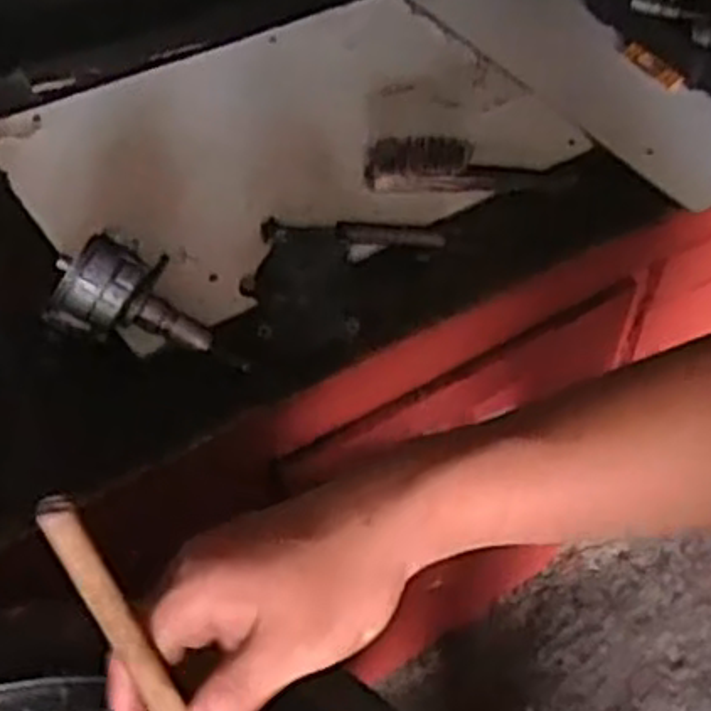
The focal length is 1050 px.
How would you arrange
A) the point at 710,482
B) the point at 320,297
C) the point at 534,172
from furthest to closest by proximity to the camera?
the point at 534,172 > the point at 320,297 > the point at 710,482

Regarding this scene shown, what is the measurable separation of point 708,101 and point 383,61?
36.0 centimetres

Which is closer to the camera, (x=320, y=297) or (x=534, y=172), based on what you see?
(x=320, y=297)

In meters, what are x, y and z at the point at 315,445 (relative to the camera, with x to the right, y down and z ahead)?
(-0.032, 0.077, 0.939)

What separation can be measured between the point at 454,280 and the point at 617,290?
221 millimetres

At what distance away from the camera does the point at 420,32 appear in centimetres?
119.9

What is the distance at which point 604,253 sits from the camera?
101.4 centimetres

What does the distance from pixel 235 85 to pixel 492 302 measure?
378 millimetres

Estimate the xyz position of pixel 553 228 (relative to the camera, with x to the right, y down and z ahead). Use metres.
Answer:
(0.196, -0.126, 1.017)

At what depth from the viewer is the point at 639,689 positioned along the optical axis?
1393 mm

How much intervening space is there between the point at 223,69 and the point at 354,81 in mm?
141

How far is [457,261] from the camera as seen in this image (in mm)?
970

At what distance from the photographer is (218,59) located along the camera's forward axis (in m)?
1.130

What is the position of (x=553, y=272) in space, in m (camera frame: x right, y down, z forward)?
(0.191, -0.081, 0.992)

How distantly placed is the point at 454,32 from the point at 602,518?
897 mm

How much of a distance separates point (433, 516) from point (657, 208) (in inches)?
28.41

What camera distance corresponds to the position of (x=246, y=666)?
0.401 meters

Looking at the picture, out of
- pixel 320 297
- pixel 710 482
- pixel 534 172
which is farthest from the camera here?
pixel 534 172

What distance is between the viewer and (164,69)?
1.107m

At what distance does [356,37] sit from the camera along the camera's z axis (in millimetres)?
1175

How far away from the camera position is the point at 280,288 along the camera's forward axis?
915 mm

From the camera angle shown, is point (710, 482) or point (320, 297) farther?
point (320, 297)
